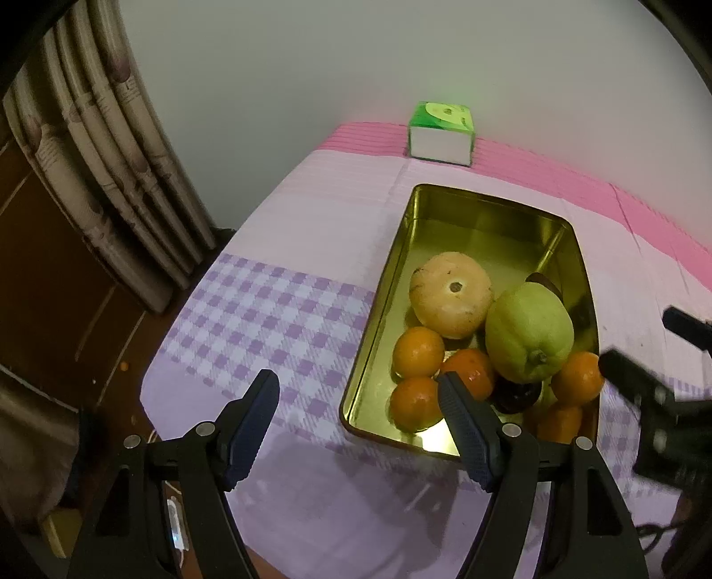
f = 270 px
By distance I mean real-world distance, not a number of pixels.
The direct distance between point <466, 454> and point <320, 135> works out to 63 cm.
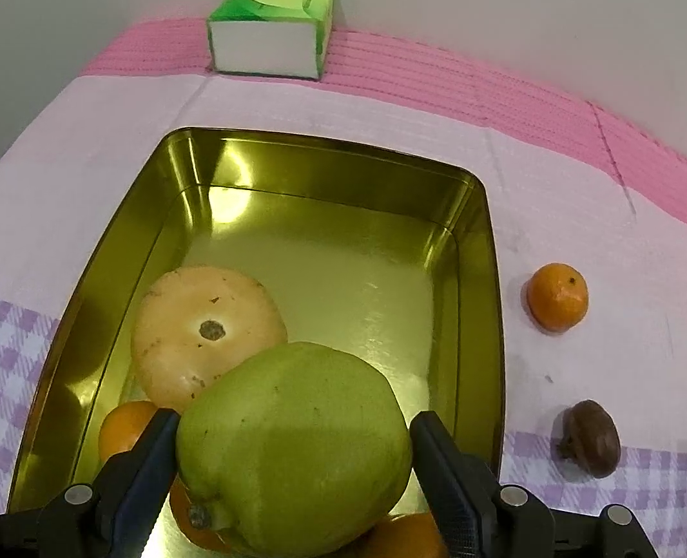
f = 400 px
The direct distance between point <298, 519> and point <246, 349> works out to 7 cm.
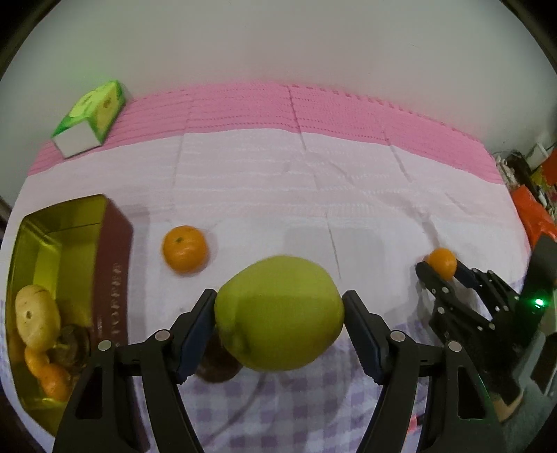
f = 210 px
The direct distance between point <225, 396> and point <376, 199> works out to 25 cm.
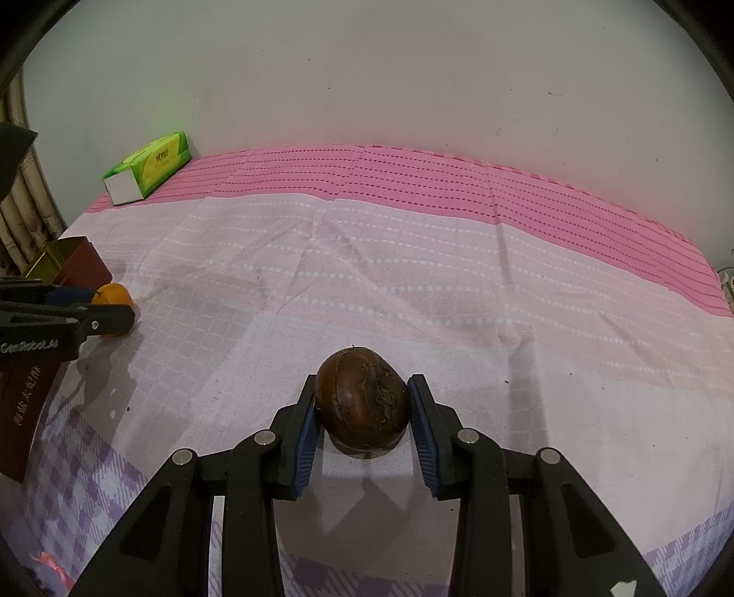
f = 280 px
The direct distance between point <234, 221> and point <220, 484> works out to 22 cm.
